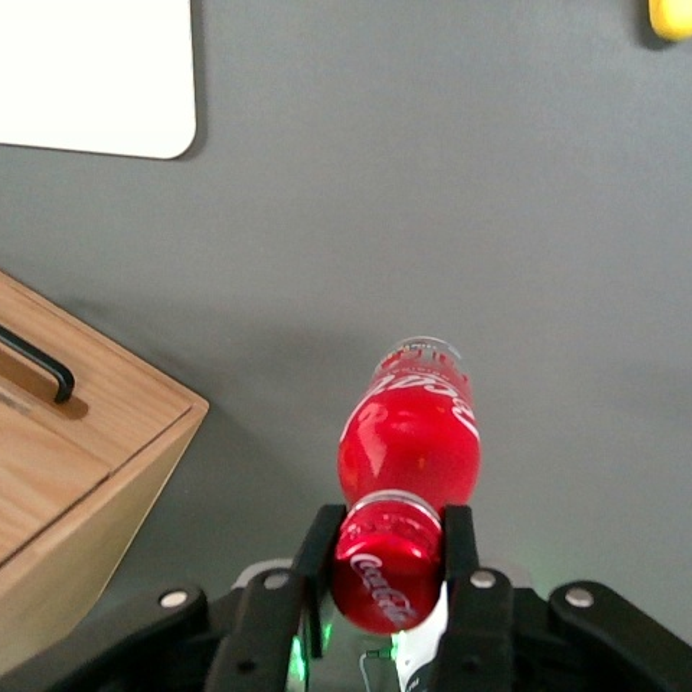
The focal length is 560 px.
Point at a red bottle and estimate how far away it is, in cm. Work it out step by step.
Location: (410, 438)
Opposite edges: (341, 482), (472, 489)
Span in pixels = √((472 - 341)² + (489 - 482)²) = 131 px
Actual span ≈ 4.4 cm
Distance = focal length × actual span / span in pixels = 560 × 4.4 / 131 = 18.8 cm
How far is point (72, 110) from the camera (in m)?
0.54
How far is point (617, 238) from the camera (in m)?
0.55
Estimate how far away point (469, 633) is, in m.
0.09
